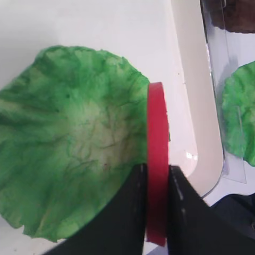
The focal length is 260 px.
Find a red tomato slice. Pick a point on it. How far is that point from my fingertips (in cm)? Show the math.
Where the fingertips would meet: pixel (156, 175), depth ≈ 12.1 cm
Red tomato slice: pixel (156, 122), depth ≈ 10.6 cm
Ahead = object depth - fingertip depth = 10.6 - 12.1 = -1.5 cm
Right of the fingertips ≈ 0.0 cm
Down from the fingertips ≈ -2.5 cm
Total distance = √(ahead² + right² + down²) = √((-1.5)² + 0.0² + (-2.5)²) = 2.9 cm
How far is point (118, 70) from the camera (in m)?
0.168
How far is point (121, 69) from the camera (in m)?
0.169
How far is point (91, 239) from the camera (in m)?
0.064
